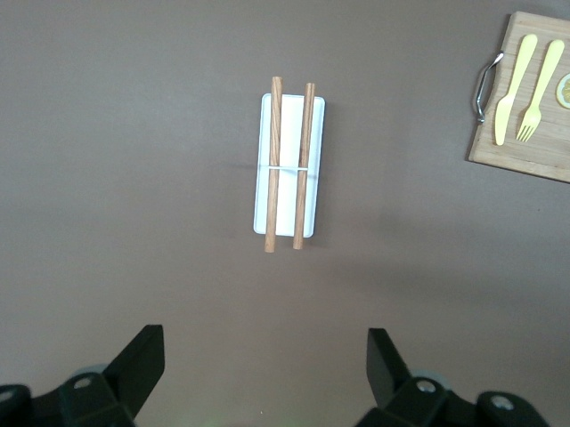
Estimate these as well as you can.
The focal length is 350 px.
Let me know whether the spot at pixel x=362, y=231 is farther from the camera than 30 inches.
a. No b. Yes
a
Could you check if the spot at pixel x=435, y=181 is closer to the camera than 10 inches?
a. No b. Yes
a
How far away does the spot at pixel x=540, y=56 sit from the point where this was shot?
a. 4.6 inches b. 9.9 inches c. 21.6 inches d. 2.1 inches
c
